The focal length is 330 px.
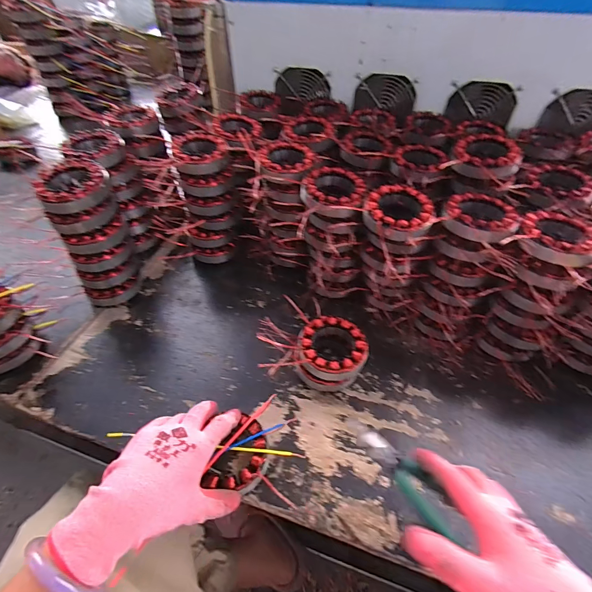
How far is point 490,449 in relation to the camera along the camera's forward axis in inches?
15.86

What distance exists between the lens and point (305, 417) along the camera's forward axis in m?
0.42

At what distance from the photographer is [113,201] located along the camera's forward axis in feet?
1.53

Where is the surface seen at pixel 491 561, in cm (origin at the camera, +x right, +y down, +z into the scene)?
(13.0, 17.7, 22.2)

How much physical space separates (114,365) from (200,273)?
20.8 cm

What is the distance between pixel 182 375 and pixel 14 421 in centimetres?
76.9

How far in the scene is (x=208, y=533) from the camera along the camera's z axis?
490 millimetres

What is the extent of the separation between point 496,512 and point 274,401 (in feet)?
0.84

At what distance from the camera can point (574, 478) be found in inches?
14.92

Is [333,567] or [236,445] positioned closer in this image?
[236,445]

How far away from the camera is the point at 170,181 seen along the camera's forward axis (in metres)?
0.48

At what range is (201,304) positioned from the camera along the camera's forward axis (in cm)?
54.2

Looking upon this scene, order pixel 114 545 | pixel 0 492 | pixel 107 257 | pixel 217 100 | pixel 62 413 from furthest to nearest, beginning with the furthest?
1. pixel 0 492
2. pixel 217 100
3. pixel 107 257
4. pixel 62 413
5. pixel 114 545

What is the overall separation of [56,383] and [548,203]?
0.70 metres

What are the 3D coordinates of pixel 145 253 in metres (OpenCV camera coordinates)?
(-0.277, -0.078, 0.612)

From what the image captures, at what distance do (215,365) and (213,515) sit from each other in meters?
0.20

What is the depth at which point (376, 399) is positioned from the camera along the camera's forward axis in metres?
0.44

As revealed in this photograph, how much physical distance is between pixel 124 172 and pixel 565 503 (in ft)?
2.38

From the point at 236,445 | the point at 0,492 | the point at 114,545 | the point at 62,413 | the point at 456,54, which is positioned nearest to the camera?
the point at 114,545

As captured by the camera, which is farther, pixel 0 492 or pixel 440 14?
pixel 0 492

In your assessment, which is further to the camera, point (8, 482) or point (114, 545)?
point (8, 482)

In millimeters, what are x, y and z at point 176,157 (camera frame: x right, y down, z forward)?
(-176, -204, 490)

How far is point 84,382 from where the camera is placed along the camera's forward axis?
0.45 metres
